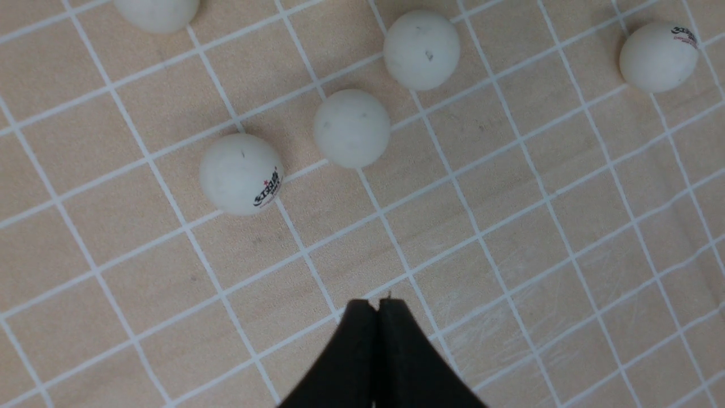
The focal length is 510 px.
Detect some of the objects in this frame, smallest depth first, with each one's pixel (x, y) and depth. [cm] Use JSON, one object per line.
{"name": "white ping pong ball", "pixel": [241, 174], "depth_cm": 23.3}
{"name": "white ping pong ball", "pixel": [352, 128], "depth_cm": 24.4}
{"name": "white ping pong ball", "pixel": [422, 48], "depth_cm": 25.2}
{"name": "white ping pong ball", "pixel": [659, 56], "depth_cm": 28.4}

